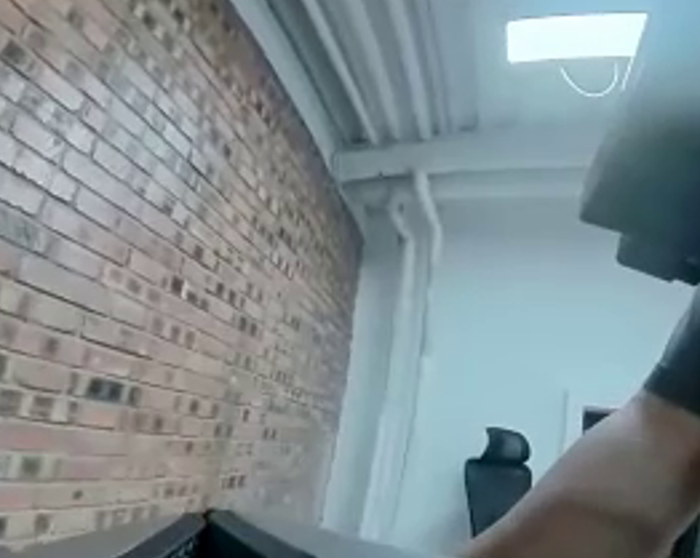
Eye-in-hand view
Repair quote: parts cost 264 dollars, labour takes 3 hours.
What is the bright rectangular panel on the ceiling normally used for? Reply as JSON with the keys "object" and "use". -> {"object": "ceiling light", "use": "lighting the room"}
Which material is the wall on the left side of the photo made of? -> Brick
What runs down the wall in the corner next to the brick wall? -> White pipes run down the wall in the corner next to the brick wall.
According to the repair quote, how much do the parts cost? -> The parts cost 264 dollars.
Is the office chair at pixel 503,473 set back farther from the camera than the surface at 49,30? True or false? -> true
